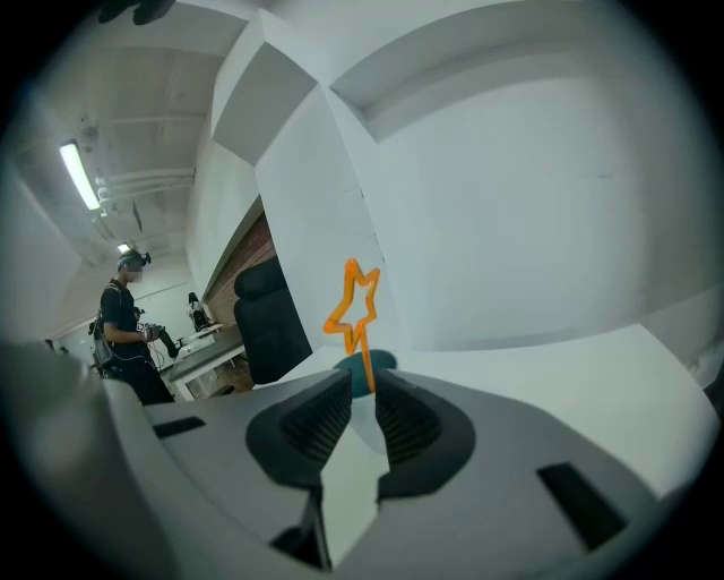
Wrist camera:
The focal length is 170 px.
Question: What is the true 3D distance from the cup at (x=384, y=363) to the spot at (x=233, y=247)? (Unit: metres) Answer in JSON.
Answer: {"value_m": 1.486}

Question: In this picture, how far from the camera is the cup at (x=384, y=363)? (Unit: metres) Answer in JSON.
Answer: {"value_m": 0.185}

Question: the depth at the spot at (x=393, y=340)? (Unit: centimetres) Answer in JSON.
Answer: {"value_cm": 38.5}

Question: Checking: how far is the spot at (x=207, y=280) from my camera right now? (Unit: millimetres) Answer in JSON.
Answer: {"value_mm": 1971}

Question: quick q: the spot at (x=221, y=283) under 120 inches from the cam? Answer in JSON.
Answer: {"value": true}

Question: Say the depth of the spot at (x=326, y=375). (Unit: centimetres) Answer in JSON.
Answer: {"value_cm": 9.6}

